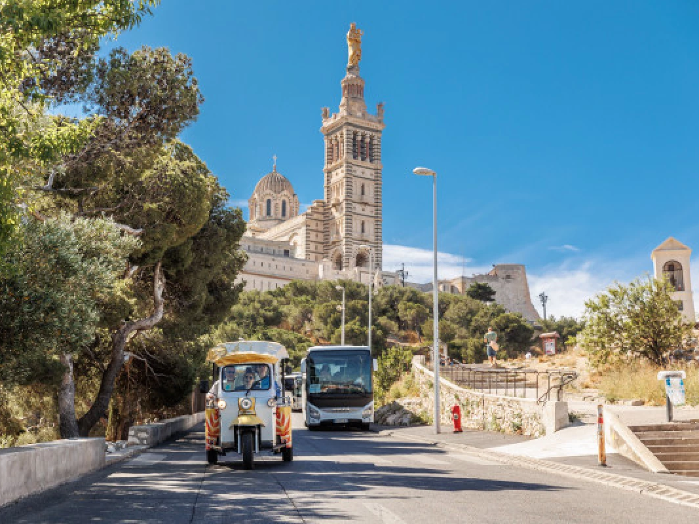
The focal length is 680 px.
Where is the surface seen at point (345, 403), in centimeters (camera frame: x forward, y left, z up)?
(2770, 16, -574)

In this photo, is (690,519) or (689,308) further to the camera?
(689,308)

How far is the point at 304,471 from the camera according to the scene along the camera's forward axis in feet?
41.4

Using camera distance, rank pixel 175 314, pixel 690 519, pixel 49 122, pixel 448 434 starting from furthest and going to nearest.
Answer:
pixel 175 314, pixel 448 434, pixel 49 122, pixel 690 519

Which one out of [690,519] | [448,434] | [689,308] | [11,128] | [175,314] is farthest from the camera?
[689,308]

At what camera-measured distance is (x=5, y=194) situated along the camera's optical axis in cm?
866

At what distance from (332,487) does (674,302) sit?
22.8 m

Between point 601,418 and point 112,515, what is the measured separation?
930 cm

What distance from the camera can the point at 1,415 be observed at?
23.3m

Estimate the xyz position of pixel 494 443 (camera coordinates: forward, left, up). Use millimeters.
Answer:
(18893, -4010, -5015)

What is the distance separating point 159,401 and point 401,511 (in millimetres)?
25109

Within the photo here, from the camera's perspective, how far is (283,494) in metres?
9.45

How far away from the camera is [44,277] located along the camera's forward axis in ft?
42.3

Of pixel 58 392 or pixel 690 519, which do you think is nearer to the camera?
pixel 690 519

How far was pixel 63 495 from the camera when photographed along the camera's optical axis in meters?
9.51

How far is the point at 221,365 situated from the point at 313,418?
47.3 ft

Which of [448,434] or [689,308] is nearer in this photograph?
[448,434]

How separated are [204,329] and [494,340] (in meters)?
16.1

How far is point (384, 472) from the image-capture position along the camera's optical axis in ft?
41.2

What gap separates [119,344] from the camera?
23.7 m

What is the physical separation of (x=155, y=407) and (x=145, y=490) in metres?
22.4

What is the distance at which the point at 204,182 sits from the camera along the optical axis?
76.4ft

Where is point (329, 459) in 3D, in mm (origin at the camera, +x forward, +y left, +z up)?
(15350, 457, -4431)
